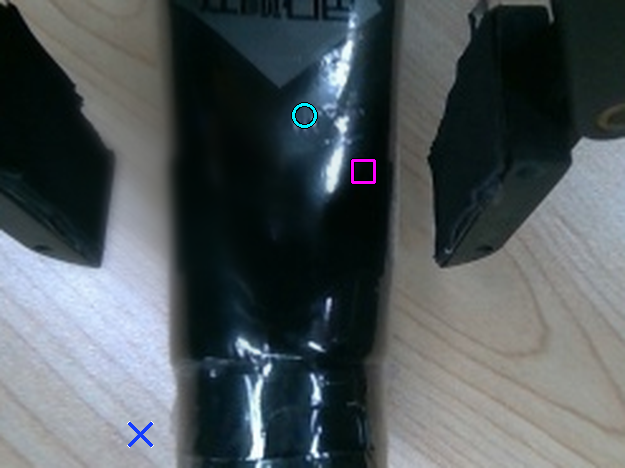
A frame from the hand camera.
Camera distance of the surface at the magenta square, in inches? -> 3.5 inches
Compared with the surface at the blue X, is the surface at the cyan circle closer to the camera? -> yes
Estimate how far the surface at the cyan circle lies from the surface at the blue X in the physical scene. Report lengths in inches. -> 3.2 inches
